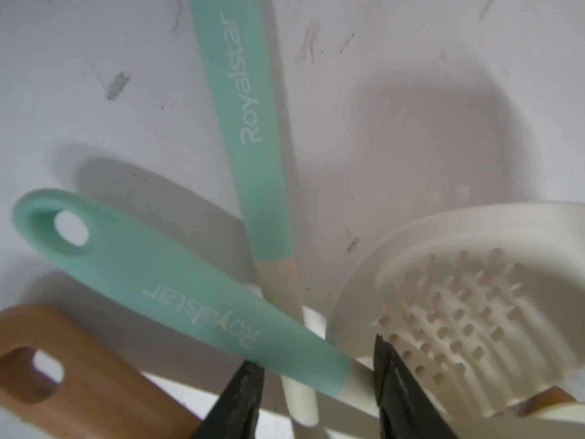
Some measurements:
what is distance of the handle located at [105, 401] to the camera
(in inches) A rough figure will do. Don't use digits. -> Three inches.
Does the handle located at [105, 401] appear on the left or right relative to the tool tip? -> Left.
